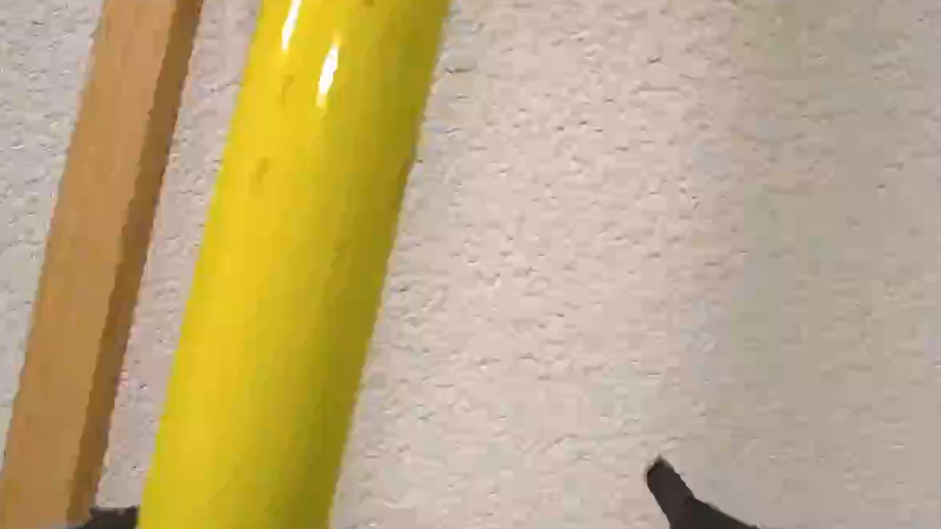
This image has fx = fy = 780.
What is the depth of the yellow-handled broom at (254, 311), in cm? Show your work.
Actual size ≈ 2.0 cm
Opposite edges: (189, 296), (371, 339)
Size in the image = √((371 − 189)² + (339 − 296)²) = 187 px
Distance = focal length × actual size / size in the image = 780 × 2.0 / 187 = 8.3 cm
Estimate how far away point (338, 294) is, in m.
0.083
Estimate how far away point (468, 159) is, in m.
0.242
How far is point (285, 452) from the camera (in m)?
0.082
